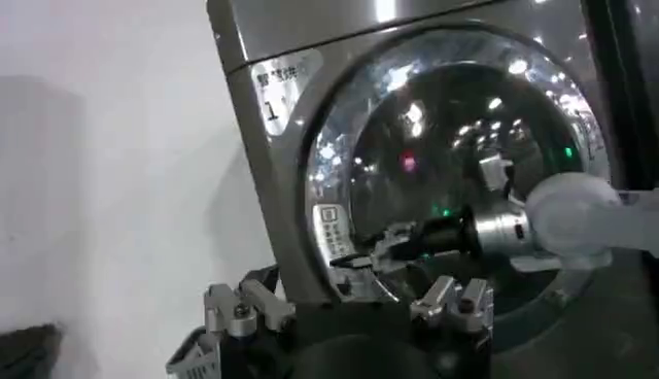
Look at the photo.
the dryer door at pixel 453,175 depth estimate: 609 millimeters
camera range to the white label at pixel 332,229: 583 millimeters
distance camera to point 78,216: 1145 millimeters
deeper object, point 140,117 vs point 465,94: point 140,117
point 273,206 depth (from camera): 570 millimeters
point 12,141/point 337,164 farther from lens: point 12,141
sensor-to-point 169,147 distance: 1188 millimeters
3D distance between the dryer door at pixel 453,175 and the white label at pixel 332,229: 238 millimeters
